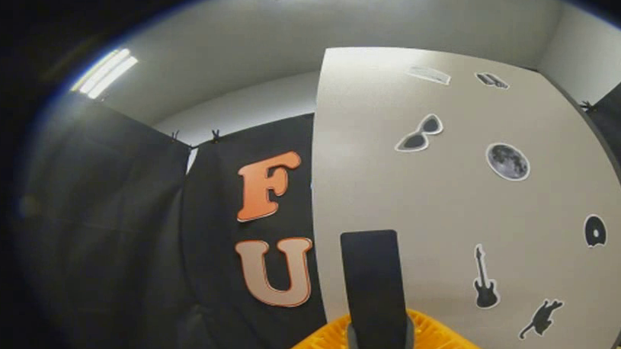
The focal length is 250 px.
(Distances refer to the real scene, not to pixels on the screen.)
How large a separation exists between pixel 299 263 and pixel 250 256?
201 mm

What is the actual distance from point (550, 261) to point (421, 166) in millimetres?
144

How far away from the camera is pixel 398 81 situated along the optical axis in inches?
9.08

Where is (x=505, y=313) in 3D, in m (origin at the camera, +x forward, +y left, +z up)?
(0.100, -0.132, -0.108)

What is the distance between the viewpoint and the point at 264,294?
2.377 ft

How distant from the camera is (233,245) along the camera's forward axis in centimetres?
85.6

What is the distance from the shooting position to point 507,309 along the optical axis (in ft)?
0.331

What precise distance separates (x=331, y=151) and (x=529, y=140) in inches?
7.76

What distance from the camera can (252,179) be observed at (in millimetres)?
968

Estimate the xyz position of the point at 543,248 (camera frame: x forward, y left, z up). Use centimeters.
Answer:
(11.4, -17.8, -5.9)

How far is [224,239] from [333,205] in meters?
0.839

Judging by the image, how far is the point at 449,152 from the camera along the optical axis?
175mm

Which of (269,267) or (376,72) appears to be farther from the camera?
(269,267)

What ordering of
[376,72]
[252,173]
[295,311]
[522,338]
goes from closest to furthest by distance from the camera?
[522,338]
[376,72]
[295,311]
[252,173]

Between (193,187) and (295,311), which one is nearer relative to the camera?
(295,311)

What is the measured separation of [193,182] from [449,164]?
1143mm

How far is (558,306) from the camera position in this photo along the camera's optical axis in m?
0.084

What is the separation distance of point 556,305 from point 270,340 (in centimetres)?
85.8

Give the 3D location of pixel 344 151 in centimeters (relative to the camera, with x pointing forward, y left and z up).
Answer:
(19.3, -2.7, 2.1)

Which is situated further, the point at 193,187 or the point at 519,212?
the point at 193,187

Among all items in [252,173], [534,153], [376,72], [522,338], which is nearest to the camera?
[522,338]

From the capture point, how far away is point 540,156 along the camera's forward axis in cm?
15.4

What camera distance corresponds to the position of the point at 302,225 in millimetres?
786
